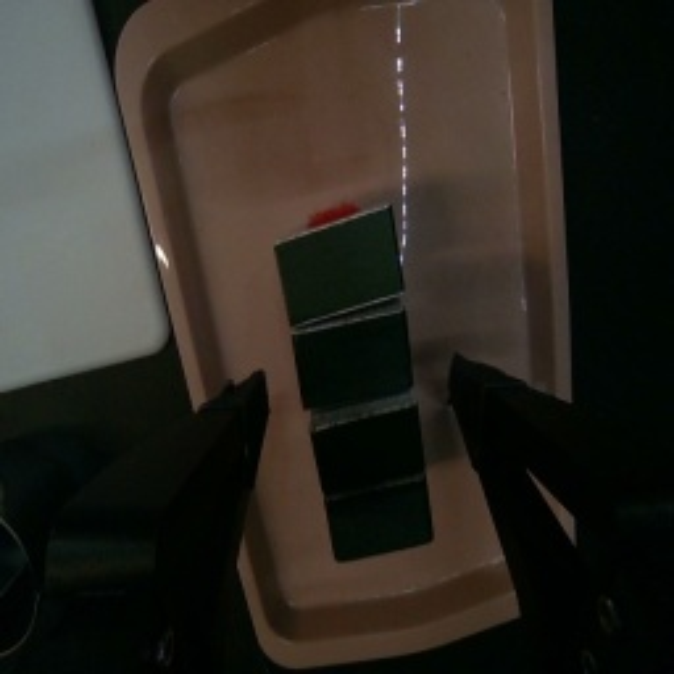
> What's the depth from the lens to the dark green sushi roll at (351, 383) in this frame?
Close to 13.9 centimeters.
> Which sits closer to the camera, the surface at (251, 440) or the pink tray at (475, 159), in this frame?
The surface at (251, 440) is closer to the camera.
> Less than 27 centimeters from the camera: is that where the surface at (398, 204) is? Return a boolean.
true
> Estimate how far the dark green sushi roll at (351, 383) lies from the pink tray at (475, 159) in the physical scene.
It comes to 8.8 centimeters.
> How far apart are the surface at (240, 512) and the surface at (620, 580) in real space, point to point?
~9.0 centimeters
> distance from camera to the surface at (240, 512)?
I'd estimate 11.7 centimeters.
